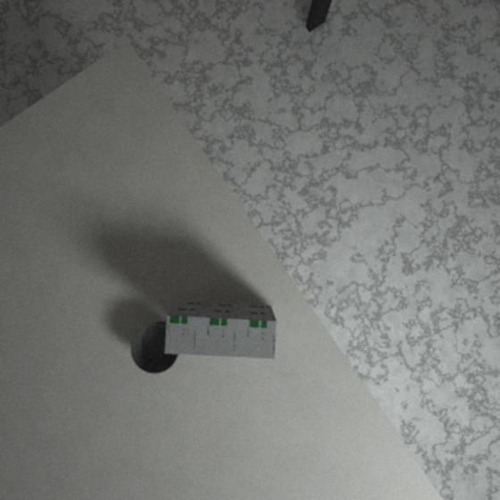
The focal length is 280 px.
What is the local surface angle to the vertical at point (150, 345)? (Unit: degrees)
90
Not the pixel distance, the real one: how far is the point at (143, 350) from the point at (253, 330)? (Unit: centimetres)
31.4
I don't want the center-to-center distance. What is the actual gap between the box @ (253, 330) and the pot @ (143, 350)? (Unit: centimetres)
0.9
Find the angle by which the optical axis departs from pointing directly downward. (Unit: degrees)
1
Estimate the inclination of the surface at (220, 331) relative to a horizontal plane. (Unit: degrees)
0
